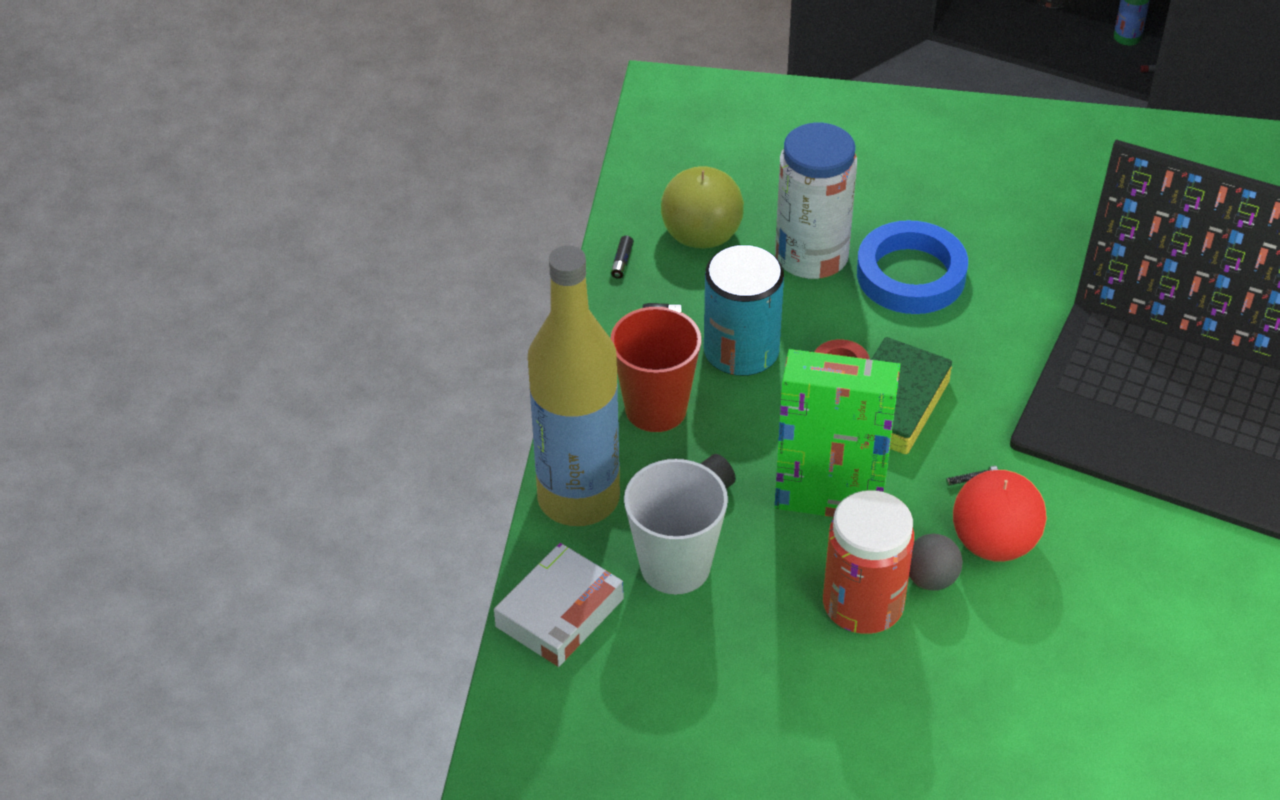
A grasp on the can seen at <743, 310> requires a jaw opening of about 0.07 m.
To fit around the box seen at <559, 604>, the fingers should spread 0.10 m.
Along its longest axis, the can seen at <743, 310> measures 0.13 m.
